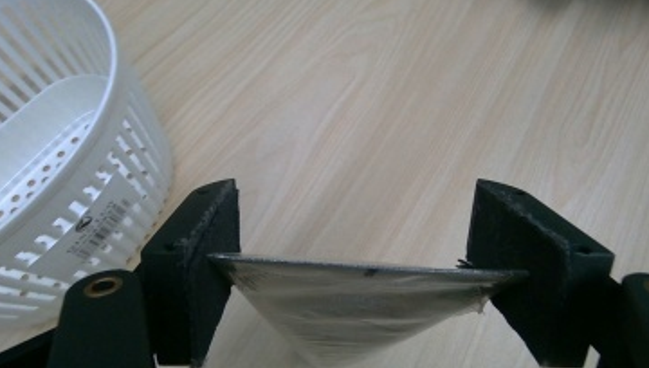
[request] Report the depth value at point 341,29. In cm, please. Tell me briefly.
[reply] Looks like 30.5 cm.
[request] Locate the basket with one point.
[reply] 24,157
